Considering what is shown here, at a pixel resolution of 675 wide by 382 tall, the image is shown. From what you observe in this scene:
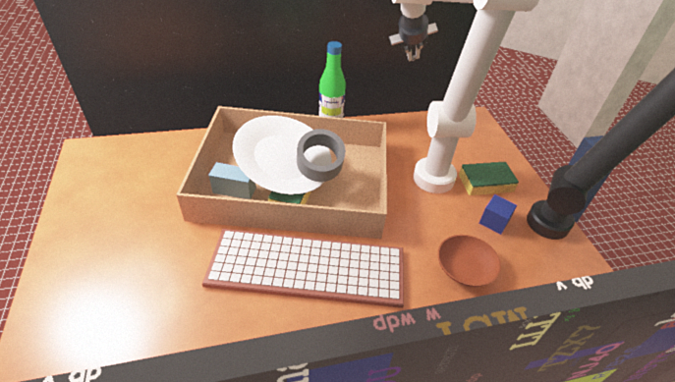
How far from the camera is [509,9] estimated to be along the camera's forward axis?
0.649 meters

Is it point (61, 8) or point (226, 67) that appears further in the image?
point (226, 67)

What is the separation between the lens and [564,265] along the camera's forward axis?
848mm

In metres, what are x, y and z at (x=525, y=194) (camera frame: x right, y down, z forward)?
(0.436, 0.010, 0.991)

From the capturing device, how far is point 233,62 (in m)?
1.207

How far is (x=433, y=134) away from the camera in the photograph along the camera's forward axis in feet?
2.886

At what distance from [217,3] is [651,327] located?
43.21 inches

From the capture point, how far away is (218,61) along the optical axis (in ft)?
3.924

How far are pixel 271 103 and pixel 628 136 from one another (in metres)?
0.933

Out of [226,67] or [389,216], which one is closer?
[389,216]

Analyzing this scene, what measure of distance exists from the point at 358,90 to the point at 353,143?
33.6 centimetres

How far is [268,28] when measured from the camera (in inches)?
45.81

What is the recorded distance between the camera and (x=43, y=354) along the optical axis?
0.674 m

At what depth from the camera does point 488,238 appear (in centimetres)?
89.0

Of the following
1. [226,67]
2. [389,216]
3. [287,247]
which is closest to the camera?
[287,247]

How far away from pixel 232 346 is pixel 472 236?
701 mm

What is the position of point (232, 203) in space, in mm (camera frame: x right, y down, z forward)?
(-201, 25, 834)
